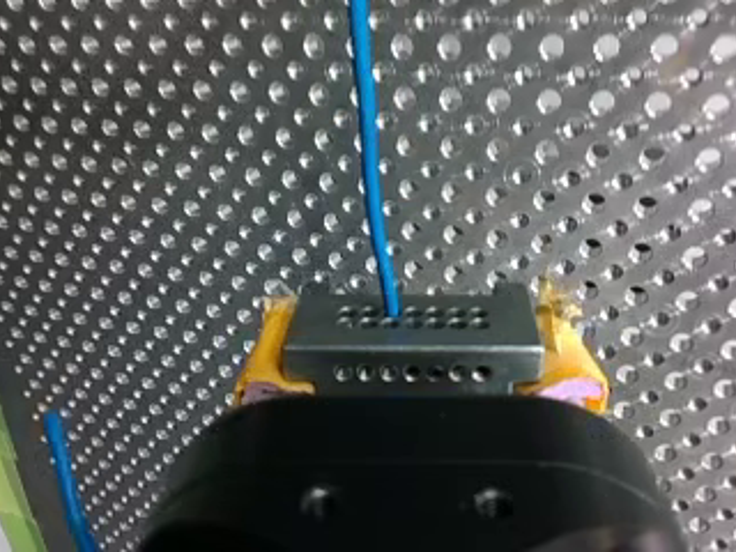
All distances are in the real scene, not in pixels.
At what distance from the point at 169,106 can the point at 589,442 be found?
0.305m

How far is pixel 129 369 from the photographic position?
441mm

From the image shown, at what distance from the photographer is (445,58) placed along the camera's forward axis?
275 millimetres

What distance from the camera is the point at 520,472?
7.4 centimetres

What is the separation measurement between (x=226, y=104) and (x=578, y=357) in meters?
0.248

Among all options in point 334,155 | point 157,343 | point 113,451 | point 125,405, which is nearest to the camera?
point 334,155

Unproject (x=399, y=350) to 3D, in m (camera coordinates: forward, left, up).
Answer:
(0.116, -0.005, -0.013)

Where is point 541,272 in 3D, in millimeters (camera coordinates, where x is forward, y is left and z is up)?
(298, -76, 2)

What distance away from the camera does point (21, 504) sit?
573 millimetres

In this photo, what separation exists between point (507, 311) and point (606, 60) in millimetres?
166

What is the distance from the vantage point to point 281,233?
1.144 ft

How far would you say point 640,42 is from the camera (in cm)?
24.4

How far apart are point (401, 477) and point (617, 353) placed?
0.250m

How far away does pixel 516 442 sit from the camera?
7.8cm

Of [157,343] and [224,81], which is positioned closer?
[224,81]

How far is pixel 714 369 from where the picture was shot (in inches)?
11.25

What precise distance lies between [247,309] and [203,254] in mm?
37

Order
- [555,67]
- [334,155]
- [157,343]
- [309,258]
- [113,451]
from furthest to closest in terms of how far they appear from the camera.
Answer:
[113,451], [157,343], [309,258], [334,155], [555,67]

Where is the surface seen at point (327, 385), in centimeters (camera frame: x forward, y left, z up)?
(12.1, 0.7, -1.9)

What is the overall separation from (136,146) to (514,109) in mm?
195

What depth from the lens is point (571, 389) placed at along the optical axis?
117 millimetres

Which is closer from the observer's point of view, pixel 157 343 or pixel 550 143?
pixel 550 143

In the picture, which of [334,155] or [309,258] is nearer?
[334,155]
